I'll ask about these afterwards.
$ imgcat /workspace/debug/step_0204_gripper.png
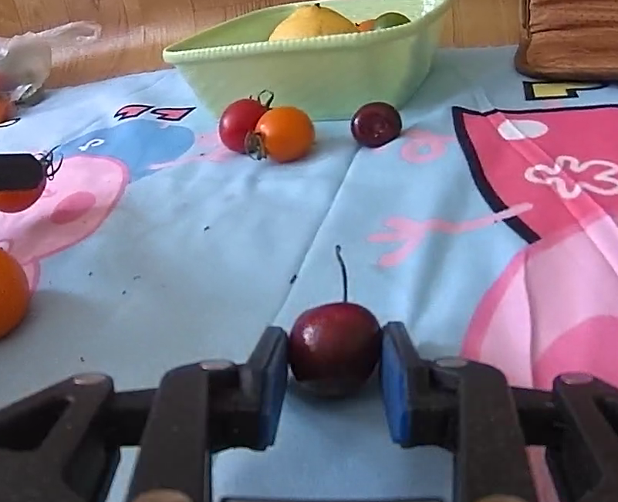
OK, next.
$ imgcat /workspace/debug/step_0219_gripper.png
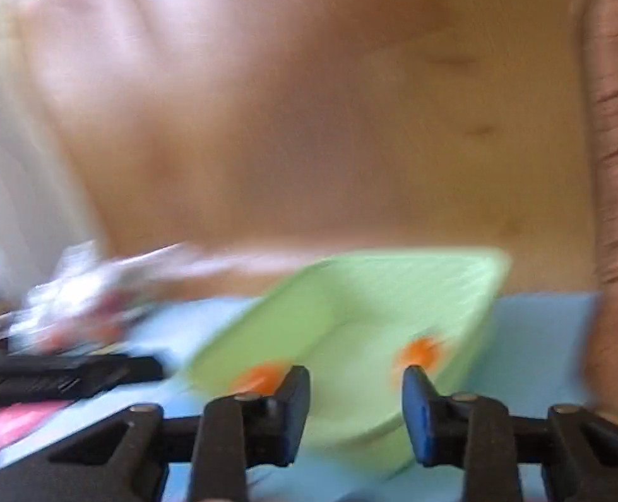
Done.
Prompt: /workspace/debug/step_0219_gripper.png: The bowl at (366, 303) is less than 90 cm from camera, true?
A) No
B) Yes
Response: B) Yes

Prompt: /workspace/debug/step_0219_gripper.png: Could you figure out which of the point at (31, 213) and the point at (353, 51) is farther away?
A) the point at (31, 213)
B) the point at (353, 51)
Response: A) the point at (31, 213)

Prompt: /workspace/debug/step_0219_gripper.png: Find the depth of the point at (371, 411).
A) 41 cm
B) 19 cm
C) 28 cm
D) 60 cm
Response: C) 28 cm

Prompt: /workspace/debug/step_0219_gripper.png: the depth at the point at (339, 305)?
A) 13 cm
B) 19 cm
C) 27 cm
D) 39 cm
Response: D) 39 cm

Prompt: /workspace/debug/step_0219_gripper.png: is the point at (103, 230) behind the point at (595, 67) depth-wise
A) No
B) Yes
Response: B) Yes

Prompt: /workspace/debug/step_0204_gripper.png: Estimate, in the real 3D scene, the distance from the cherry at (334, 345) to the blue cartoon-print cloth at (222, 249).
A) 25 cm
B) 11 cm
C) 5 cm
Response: B) 11 cm

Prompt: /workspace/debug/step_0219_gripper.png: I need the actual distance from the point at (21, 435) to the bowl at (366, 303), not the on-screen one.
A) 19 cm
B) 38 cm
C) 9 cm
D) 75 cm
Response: B) 38 cm

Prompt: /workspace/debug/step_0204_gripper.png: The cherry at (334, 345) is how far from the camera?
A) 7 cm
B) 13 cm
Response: B) 13 cm

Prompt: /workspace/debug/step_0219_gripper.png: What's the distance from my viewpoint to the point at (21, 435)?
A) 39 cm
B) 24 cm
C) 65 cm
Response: A) 39 cm

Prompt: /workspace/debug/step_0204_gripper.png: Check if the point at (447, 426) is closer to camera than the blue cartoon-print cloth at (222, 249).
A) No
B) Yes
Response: B) Yes

